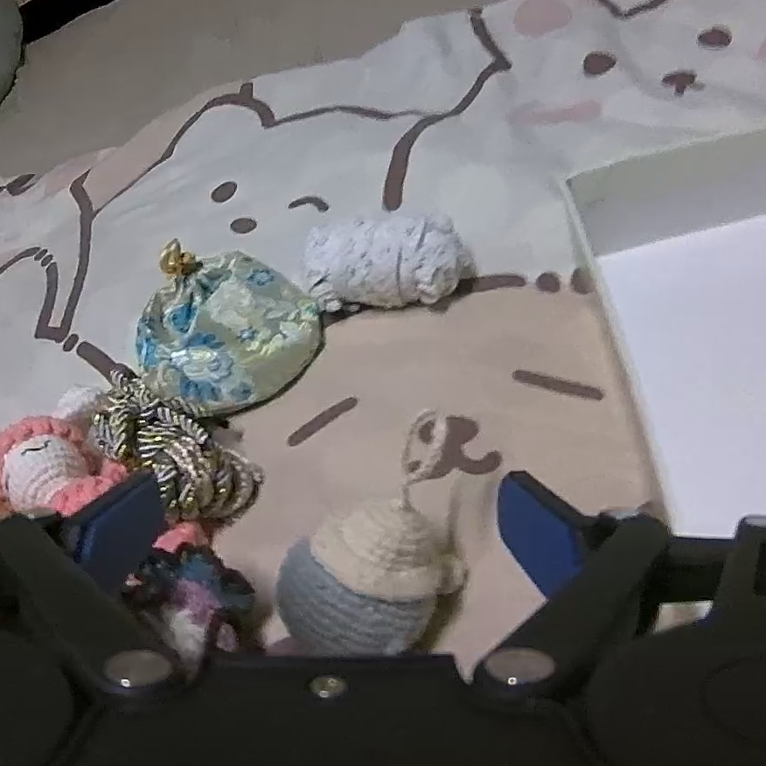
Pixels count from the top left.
**Is the sign of range_to(the pink crocheted toy) minus range_to(the round grey crochet ball) negative or positive?**
Positive.

**A vertical line sweeps across the photo from right to left. Which does it reach last, the shiny blue patterned pouch or the pink crocheted toy?**
The pink crocheted toy.

**If this picture were rotated 180 degrees, would the round grey crochet ball end up to the right or left of the pink crocheted toy?**
Left.

**If a fog effect that thickens with distance were added to this image, which of the round grey crochet ball or the pink crocheted toy would look more washed out?**
The pink crocheted toy.

**Going by the picture, should the shiny blue patterned pouch be shifted right or left to make it more off-centre?**
Left.

**Would a line sliding down from the top of the photo reach the round grey crochet ball before the white fluffy yarn roll?**
No.

